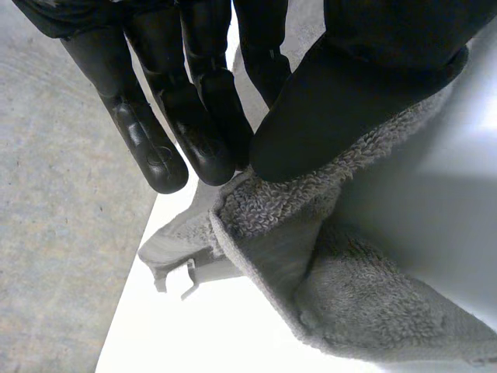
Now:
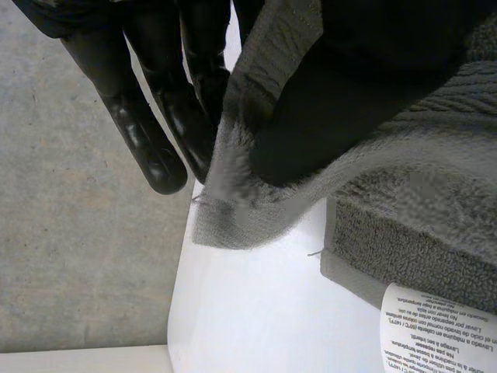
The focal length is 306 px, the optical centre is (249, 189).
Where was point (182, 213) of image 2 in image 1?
[126, 266]
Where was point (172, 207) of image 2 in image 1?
[118, 261]
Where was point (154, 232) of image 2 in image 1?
[98, 282]
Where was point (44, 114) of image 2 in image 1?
[23, 177]
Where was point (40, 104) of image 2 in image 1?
[22, 169]
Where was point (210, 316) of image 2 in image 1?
[129, 354]
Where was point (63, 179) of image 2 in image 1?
[27, 229]
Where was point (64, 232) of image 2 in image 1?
[17, 275]
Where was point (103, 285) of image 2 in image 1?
[42, 326]
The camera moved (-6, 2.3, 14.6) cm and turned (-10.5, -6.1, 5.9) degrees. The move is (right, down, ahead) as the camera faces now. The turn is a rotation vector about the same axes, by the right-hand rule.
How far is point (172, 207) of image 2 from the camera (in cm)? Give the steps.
In image 1: (118, 261)
Lens distortion: small
Without the rotation = (118, 261) rotated by (10.5, 6.1, -5.9) degrees = (163, 213)
Disparity in x = 163 − 172 = -9 px, too small to triangulate
Depth ≈ 54.5 cm
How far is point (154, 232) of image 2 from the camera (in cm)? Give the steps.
In image 1: (98, 282)
Lens distortion: small
Without the rotation = (98, 282) rotated by (10.5, 6.1, -5.9) degrees = (148, 233)
Disparity in x = 148 − 154 = -6 px, too small to triangulate
Depth ≈ 53.9 cm
